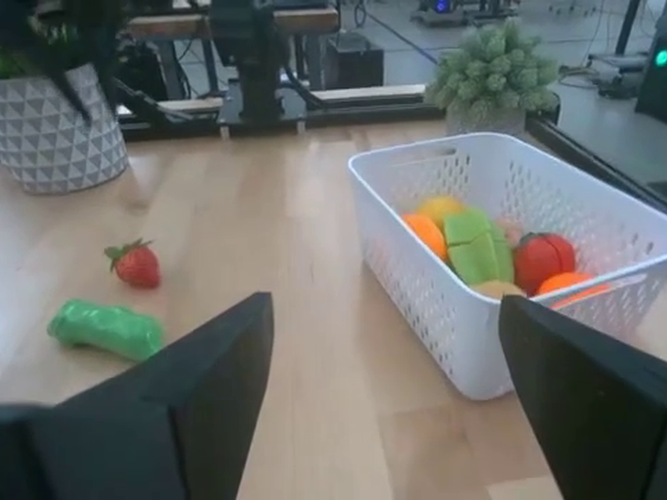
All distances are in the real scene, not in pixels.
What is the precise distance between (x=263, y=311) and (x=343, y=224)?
34.9 centimetres

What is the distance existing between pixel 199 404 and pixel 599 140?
321.8 cm

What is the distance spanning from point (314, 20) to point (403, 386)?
174.8cm

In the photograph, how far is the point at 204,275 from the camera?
380mm

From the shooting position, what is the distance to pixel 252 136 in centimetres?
63.9

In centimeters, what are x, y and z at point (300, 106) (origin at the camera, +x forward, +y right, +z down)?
(66.5, -4.7, -21.3)

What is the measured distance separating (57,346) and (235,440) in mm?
299

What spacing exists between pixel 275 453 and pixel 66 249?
0.981 feet

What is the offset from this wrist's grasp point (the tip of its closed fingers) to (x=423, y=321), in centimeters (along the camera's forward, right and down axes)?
(18.1, 4.4, 2.8)

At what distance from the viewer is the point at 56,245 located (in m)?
0.428

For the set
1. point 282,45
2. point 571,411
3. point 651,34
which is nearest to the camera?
point 571,411

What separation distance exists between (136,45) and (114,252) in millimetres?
1674

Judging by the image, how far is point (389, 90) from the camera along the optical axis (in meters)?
0.789

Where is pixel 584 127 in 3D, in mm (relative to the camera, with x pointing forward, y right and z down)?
(2926, 1675, -820)

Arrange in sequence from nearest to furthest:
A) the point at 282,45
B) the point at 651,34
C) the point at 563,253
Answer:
the point at 563,253
the point at 282,45
the point at 651,34

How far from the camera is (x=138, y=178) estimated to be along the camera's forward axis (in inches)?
21.26

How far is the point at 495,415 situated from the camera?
10.10 inches

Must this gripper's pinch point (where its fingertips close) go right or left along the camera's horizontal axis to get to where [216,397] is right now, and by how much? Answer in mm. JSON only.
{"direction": "left", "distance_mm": 31}

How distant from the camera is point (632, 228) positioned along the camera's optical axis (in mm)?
277

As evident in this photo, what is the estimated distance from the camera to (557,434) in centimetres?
8.5

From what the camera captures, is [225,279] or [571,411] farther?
[225,279]

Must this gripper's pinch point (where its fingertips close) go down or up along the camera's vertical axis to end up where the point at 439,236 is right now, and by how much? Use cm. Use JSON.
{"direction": "up", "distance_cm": 2.8}

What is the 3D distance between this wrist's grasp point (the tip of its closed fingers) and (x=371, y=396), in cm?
17.9

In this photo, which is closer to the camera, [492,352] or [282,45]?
[492,352]

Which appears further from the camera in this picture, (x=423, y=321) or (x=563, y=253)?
(x=563, y=253)

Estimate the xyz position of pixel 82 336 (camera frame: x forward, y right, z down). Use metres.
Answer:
(0.302, -0.166, 0.058)

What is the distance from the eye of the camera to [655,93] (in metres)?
2.990
